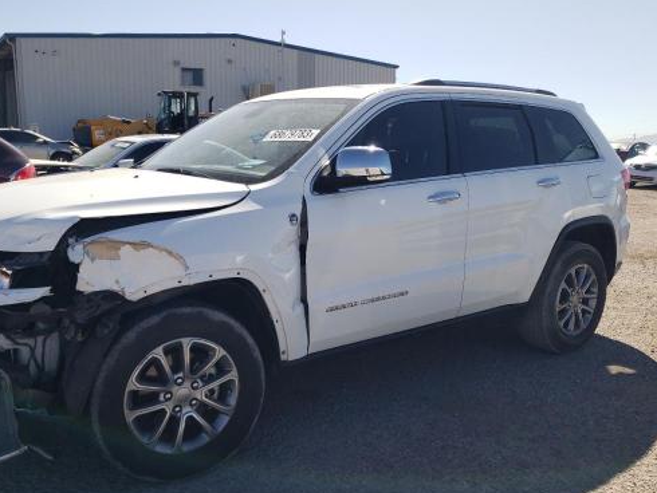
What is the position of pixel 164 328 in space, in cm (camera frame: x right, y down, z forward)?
(-72, 36, 286)

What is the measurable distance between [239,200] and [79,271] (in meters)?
0.82

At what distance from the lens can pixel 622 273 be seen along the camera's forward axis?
811 centimetres

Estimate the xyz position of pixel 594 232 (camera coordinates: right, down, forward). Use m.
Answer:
(2.03, -0.10, 5.17)

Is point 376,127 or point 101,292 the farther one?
point 376,127

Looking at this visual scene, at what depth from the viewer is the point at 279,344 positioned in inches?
129

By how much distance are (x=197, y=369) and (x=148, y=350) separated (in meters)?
0.30

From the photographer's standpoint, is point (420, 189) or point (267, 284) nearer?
point (267, 284)

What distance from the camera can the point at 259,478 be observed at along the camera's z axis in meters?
3.11

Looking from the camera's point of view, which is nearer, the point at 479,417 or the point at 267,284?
the point at 267,284

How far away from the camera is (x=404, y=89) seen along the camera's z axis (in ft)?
13.2

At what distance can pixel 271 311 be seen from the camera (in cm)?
320

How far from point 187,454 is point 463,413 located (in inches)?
68.1

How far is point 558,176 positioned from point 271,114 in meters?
2.07

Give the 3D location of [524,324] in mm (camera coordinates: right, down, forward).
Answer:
(1432, 576, 4891)

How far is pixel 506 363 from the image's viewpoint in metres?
4.81

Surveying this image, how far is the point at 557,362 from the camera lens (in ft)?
16.0

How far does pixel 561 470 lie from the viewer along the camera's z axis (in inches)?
129

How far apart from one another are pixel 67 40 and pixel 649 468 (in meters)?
31.9

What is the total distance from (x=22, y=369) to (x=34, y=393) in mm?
118

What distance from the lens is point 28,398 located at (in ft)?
8.87
